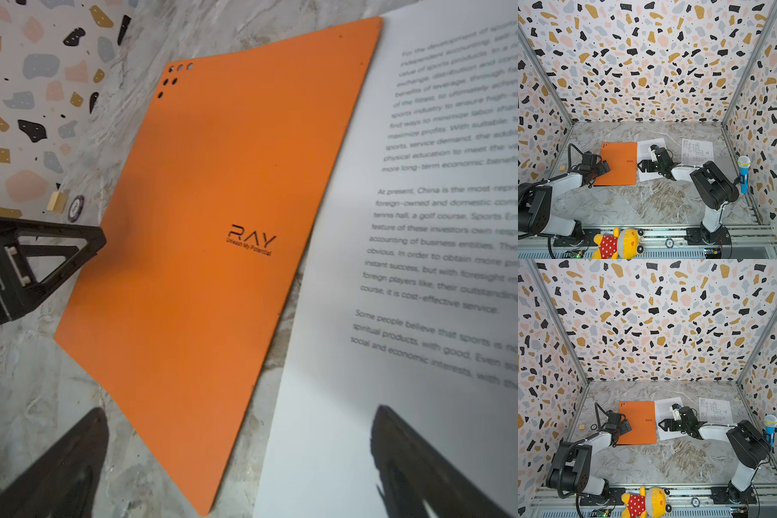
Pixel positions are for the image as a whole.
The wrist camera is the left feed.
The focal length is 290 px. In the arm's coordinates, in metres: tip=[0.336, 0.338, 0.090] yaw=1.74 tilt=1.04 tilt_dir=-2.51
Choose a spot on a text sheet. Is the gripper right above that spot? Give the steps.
Text sheet: at (504, 225)
Going straight down, the gripper lands at: (323, 411)
Gap right in the image: about 0.090 m
Gap up in the image: about 0.068 m
Image right, in the arm's axes = (cos(yaw), sin(yaw)) = (cos(1.74), sin(1.74)) = (-0.168, 0.986)
Image up, in the arm's axes = (-sin(yaw), cos(yaw)) = (-0.986, -0.168)
Move = gap right * image right + gap up * image up = 0.090 * (-0.168, 0.986) + 0.068 * (-0.986, -0.168) = (-0.082, 0.077) m
New position = tip + move = (0.336, 0.338) + (-0.082, 0.077) = (0.254, 0.415) m
Distance to move = sqrt((-0.082)^2 + 0.077^2) = 0.112 m
Lined up (within 0.02 m)? 0.112 >= 0.02, so no
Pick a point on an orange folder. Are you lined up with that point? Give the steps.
Orange folder: at (222, 202)
Going straight down, the gripper lands at: (323, 411)
Gap right in the image: about -0.062 m
Gap up in the image: about 0.137 m
Image right, in the arm's axes = (cos(yaw), sin(yaw)) = (cos(1.74), sin(1.74)) = (-0.168, 0.986)
Image up, in the arm's axes = (-sin(yaw), cos(yaw)) = (-0.986, -0.168)
Move = gap right * image right + gap up * image up = -0.062 * (-0.168, 0.986) + 0.137 * (-0.986, -0.168) = (-0.125, -0.084) m
New position = tip + move = (0.336, 0.338) + (-0.125, -0.084) = (0.211, 0.254) m
Distance to move = sqrt((-0.125)^2 + (-0.084)^2) = 0.151 m
Lined up (within 0.02 m)? 0.151 >= 0.02, so no
